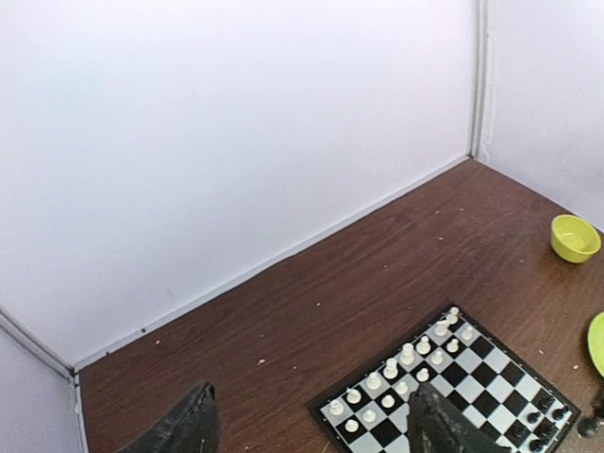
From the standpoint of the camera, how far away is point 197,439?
0.229ft

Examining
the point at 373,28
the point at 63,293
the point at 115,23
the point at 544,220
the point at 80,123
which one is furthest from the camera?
the point at 544,220

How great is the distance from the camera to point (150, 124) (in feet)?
1.34

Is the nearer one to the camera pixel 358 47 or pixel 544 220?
pixel 358 47

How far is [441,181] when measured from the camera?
74.6 cm

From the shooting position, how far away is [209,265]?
0.59m

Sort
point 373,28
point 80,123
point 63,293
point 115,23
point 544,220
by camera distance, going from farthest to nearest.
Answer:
1. point 544,220
2. point 373,28
3. point 63,293
4. point 80,123
5. point 115,23

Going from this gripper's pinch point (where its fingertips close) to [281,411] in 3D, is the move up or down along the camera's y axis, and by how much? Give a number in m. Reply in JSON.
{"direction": "down", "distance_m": 0.198}

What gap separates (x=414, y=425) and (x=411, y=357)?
0.37m

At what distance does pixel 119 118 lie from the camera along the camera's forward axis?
0.38 metres

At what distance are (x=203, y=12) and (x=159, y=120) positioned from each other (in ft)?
0.57

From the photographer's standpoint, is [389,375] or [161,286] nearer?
[389,375]

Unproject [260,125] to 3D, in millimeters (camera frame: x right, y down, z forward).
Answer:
(-83, -183, 506)

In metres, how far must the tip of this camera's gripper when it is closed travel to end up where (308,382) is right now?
0.38

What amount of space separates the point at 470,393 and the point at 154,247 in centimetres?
54.7

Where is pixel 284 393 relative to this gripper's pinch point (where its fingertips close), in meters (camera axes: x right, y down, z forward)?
(-0.039, 0.179, 0.336)

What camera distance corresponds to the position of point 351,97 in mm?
567

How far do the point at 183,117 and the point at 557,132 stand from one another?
2.683 feet

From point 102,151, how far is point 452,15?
30.56 inches

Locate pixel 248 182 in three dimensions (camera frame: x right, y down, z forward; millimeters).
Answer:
(-109, -94, 548)

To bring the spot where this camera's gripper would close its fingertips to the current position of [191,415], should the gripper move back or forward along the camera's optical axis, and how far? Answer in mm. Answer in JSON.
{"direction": "back", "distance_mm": 24}

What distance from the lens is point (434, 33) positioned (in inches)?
22.89

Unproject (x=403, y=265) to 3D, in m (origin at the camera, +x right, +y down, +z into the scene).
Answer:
(0.173, 0.055, 0.573)

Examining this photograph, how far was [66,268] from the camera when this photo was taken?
1.410 feet

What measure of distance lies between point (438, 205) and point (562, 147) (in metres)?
0.37

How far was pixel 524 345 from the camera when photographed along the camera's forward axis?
0.40m

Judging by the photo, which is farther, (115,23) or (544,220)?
(544,220)
